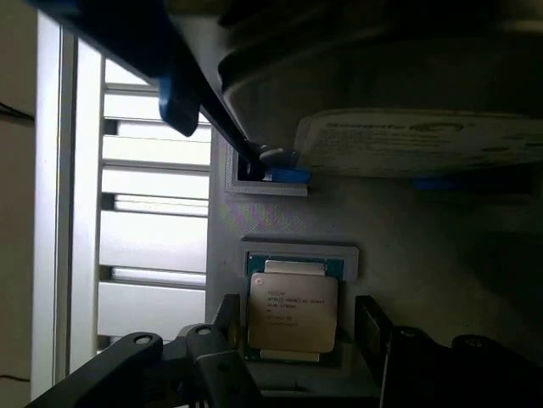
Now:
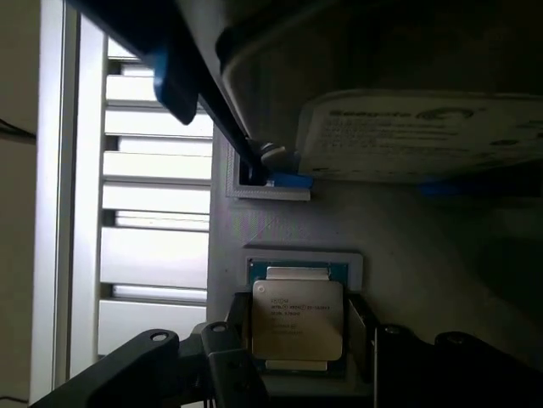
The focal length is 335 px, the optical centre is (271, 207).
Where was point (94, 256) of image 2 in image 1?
[94, 239]
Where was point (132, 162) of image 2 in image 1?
[132, 147]
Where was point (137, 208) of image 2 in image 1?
[137, 193]
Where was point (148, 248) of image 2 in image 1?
[147, 233]
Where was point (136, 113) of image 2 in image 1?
[135, 96]
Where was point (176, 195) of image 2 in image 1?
[176, 181]
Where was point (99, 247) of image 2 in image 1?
[98, 230]
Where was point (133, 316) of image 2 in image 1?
[132, 298]
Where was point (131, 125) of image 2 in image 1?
[130, 109]
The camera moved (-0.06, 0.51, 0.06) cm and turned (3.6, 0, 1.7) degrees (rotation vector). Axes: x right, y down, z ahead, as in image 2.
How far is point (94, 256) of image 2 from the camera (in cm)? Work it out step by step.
Same point in image 1: (94, 239)
Lens distortion: small
With the camera's turn undone = (94, 239) rotated by (-3.6, 0, -1.7) degrees = (94, 266)
Parallax in y = 266 - 256 = 10 px
Pixels from centre = 266 - 207 = 59 px
Depth = (focal length * move down - pixels from centre * move ahead) / parallax = (335 * 0.51 - 59 * 0.06) / 10 = (170.85 - 3.54) / 10 = 167.31 / 10 = 16.7 cm
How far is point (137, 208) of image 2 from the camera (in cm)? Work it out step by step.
Same point in image 1: (137, 193)
Lens distortion: small
With the camera's turn undone = (137, 193) rotated by (-3.6, 0, -1.7) degrees = (137, 218)
Parallax in y = 218 - 208 = 10 px
Pixels from centre = 218 - 207 = 11 px
Depth = (focal length * move down - pixels from centre * move ahead) / parallax = (335 * 0.51 - 11 * 0.06) / 10 = (170.85 - 0.66) / 10 = 170.19 / 10 = 17.0 cm
